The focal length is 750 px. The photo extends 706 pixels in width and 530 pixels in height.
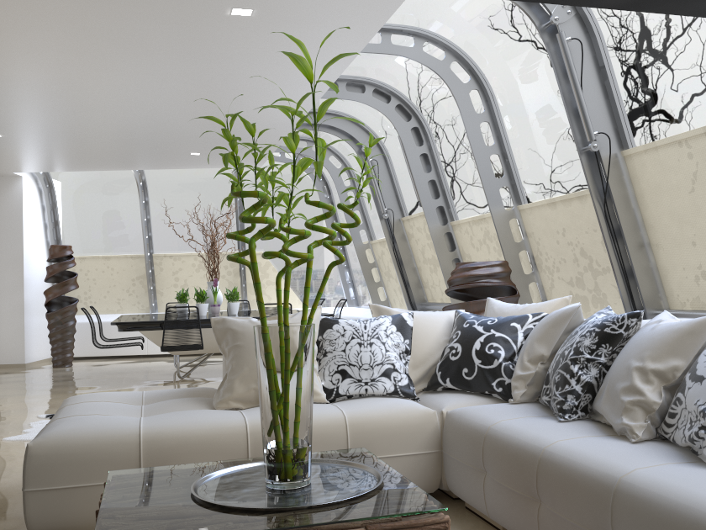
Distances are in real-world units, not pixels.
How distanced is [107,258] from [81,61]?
23.4ft

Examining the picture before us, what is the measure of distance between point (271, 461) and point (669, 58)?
3.49 m

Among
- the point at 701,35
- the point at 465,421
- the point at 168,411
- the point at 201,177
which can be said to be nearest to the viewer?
the point at 465,421

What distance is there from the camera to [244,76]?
6.46 metres

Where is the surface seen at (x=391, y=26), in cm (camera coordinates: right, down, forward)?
(32, -201, 627)

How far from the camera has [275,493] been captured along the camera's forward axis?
233 cm

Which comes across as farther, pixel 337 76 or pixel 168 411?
pixel 337 76

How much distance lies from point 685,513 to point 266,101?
606 centimetres

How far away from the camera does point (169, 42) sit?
18.1 ft

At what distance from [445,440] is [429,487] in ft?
0.81

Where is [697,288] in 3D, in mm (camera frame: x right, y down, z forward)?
(2192, 153, 4699)

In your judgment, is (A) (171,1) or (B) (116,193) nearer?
(A) (171,1)

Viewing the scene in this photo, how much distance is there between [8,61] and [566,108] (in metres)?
4.27

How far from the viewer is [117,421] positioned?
11.1ft

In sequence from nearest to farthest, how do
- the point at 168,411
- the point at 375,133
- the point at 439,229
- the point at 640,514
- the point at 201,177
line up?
the point at 640,514, the point at 168,411, the point at 439,229, the point at 375,133, the point at 201,177

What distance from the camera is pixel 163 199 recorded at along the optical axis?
12.5 metres

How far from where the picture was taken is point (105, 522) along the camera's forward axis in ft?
6.84

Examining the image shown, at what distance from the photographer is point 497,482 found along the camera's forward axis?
2.97 meters

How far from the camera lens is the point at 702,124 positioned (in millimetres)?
4322

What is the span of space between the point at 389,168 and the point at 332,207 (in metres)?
7.00

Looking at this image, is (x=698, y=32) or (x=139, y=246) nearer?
(x=698, y=32)

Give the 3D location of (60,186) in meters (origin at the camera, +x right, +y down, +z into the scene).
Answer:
(-4.81, -1.29, 12.35)

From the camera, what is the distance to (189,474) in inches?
102
